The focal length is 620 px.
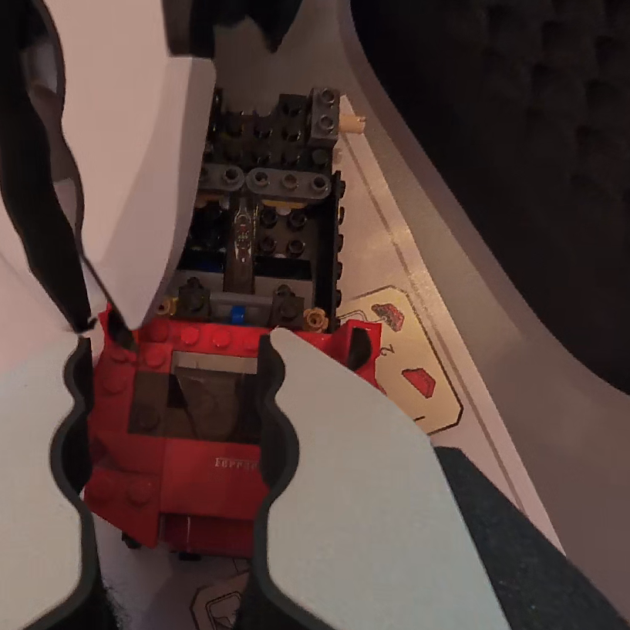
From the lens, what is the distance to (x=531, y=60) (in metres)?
0.205

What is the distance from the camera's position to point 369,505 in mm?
84

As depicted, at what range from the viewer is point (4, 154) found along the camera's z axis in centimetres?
11.8

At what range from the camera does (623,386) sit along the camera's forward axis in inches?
7.76

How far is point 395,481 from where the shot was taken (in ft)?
0.293

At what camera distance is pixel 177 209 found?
0.399 ft

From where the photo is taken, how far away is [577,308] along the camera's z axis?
0.632 feet

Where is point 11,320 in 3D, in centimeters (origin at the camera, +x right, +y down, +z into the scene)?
(-8.6, 0.1, 16.1)

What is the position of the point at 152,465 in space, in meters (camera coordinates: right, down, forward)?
(-0.036, 0.033, 0.128)

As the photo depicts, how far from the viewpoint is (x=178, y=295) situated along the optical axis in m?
0.160

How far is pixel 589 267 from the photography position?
190mm

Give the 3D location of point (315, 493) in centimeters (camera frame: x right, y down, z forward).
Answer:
(-0.1, 2.5, 8.5)
